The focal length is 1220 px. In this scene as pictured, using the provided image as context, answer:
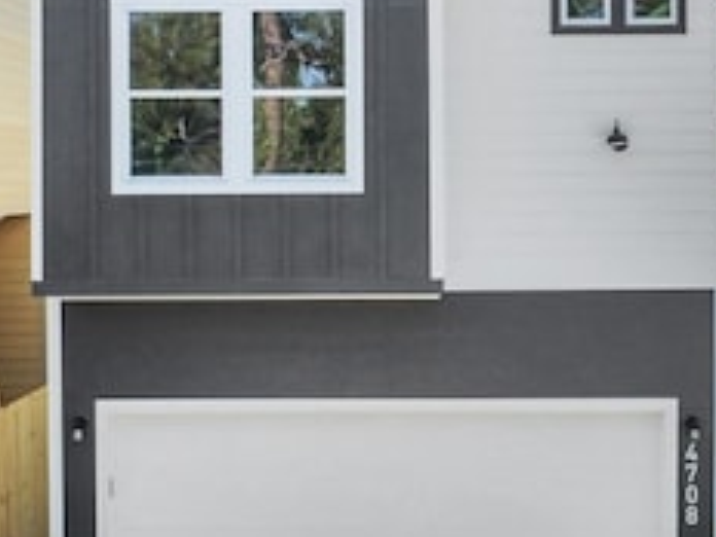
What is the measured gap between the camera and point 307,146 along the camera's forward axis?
868 cm

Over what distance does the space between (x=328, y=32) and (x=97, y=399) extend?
3.28m

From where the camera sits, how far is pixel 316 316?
9209mm

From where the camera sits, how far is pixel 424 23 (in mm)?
8617

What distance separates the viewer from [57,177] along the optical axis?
8812mm

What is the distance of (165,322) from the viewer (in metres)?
9.26

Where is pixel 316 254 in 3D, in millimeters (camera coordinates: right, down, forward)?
(-290, -106, 8711)

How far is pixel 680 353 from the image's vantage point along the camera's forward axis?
30.0ft

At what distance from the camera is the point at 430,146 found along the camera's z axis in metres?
8.66

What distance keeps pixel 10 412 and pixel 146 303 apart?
7.32 ft

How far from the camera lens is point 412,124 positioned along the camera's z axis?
865 centimetres

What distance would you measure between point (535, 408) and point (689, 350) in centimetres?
125

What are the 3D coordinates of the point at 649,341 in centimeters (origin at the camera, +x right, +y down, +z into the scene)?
(222, 54, 917)

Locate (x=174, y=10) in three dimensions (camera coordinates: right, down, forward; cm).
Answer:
(-131, -185, 869)

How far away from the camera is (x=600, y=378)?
9.20 m
